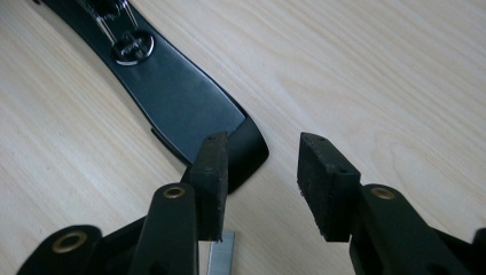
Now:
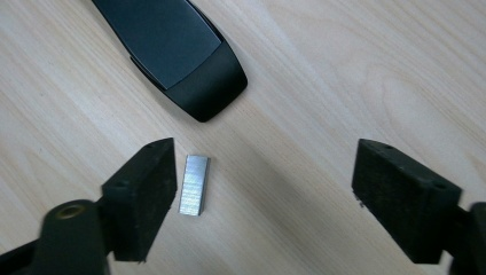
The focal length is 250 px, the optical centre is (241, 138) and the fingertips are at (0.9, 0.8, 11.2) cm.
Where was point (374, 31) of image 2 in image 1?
[376, 103]
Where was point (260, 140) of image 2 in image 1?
[283, 209]
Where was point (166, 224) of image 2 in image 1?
out of view
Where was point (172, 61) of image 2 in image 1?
[197, 134]
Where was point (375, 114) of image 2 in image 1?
[389, 179]
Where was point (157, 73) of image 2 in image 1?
[181, 146]
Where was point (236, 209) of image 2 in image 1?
out of view
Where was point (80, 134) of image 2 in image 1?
[89, 211]
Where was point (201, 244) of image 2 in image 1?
out of view
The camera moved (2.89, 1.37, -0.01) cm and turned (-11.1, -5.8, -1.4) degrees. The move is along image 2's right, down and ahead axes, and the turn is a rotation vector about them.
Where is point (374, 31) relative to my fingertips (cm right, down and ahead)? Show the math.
Match in image 1: (376, 103)
Lens distortion: small
Corrected for the turn = (376, 103) rotated by (11.1, 5.8, 1.4) degrees = (420, 52)
Disparity in x = 420 − 374 = 46 px
Pixels from centre = 420 − 241 = 179 px
Depth = (focal length × move right − pixels from centre × move ahead) / disparity = (250 × 2.89 − 179 × (-0.01)) / 46 = (722.5 − (-1.79)) / 46 = 724.29 / 46 = 15.7 cm
Right of the camera = (x − centre x) × depth / focal length = (374 − 241) × 15.7 / 250 = 8.4 cm
Down from the camera = (y − centre y) × depth / focal length = (31 − 138) × 15.7 / 250 = -6.7 cm
From the fingertips = (right, down, depth) − fingertips = (8.4, -6.7, 15.7) − (0.9, 0.8, 11.2) = (7.5, -7.5, 4.5) cm
Would closing now pinch that exact spot? no
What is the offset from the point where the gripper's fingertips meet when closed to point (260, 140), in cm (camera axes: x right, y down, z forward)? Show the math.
Match in image 1: (283, 209)
Lens distortion: small
Corrected for the turn = (283, 209) rotated by (11.1, 5.8, 1.4) degrees = (306, 161)
Disparity in x = 306 − 260 = 46 px
Pixels from centre = 306 − 241 = 65 px
Depth = (focal length × move right − pixels from centre × move ahead) / disparity = (250 × 2.89 − 65 × (-0.01)) / 46 = (722.5 − (-0.65)) / 46 = 723.15 / 46 = 15.7 cm
Right of the camera = (x − centre x) × depth / focal length = (260 − 241) × 15.7 / 250 = 1.2 cm
Down from the camera = (y − centre y) × depth / focal length = (140 − 138) × 15.7 / 250 = 0.1 cm
From the fingertips = (right, down, depth) − fingertips = (1.2, 0.1, 15.7) − (0.9, 0.8, 11.2) = (0.3, -0.7, 4.5) cm
Would closing now pinch that exact spot? no
